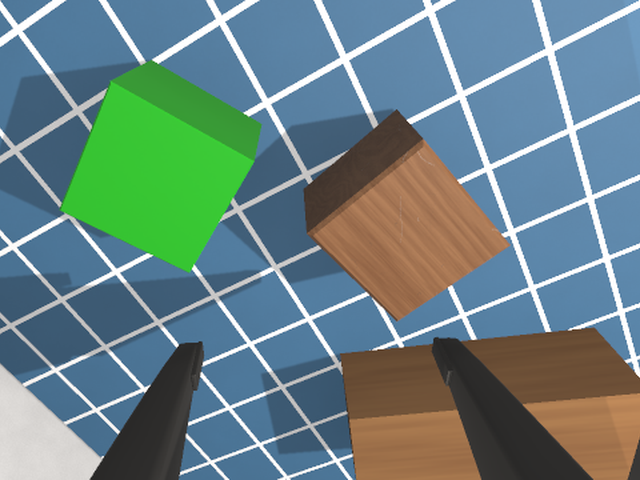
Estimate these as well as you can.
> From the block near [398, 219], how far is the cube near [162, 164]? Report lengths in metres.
0.077
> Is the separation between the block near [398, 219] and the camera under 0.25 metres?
yes
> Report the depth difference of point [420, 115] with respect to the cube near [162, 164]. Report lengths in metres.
0.045
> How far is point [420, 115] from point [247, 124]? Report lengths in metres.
0.067
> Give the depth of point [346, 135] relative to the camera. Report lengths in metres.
0.189
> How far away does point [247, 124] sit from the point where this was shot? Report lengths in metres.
0.171
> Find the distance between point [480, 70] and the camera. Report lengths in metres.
0.180
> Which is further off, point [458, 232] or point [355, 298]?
point [355, 298]
